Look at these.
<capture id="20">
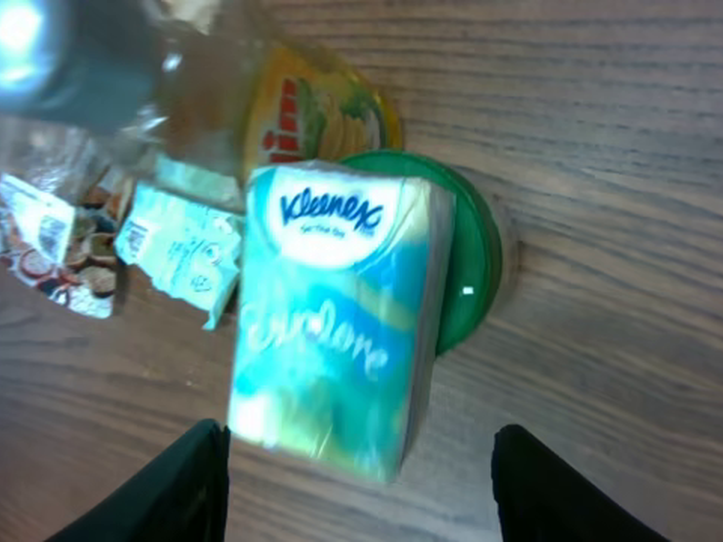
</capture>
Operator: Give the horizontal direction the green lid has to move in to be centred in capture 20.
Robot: left
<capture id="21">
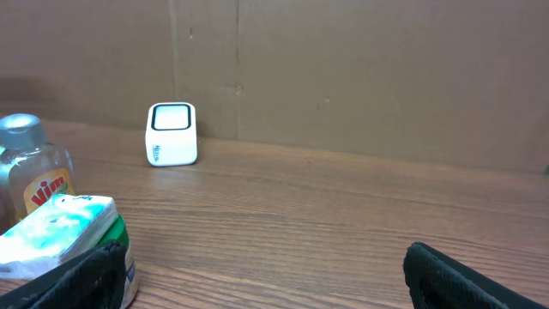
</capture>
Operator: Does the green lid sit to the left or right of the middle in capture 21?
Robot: left
